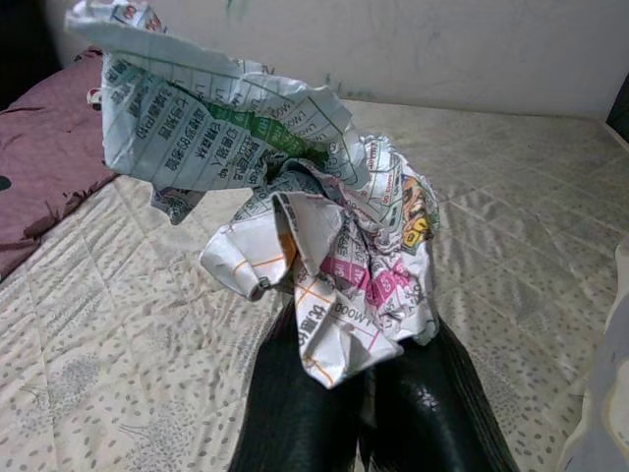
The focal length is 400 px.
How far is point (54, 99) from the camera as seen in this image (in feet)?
3.64

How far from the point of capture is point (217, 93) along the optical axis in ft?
0.23

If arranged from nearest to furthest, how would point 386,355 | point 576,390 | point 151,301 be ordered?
point 386,355 → point 576,390 → point 151,301

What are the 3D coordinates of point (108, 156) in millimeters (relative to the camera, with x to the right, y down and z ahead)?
(-37, -14, 71)

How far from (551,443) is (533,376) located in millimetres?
86

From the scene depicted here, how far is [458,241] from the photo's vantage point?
2.386 feet

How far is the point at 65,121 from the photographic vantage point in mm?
1040

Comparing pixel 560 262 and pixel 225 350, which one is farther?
pixel 560 262

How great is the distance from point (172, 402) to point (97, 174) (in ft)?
1.97

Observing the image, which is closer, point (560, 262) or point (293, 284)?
point (293, 284)

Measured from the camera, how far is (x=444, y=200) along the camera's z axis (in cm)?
83.4

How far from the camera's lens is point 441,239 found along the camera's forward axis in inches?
28.79

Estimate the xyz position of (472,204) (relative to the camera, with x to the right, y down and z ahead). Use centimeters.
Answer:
(32.7, -6.3, 82.6)

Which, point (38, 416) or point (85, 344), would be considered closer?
point (38, 416)

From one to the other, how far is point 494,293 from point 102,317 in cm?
59.7

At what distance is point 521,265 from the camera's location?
68.1 cm

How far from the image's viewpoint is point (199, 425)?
1.499ft

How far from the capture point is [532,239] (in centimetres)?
73.6

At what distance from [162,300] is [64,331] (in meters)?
0.14

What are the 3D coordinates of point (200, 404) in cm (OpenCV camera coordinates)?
(-13.6, 20.3, 47.6)

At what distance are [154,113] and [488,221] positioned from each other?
79.9 cm

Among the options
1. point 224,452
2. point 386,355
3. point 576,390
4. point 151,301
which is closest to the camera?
point 386,355

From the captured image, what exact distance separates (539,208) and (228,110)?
0.88 meters
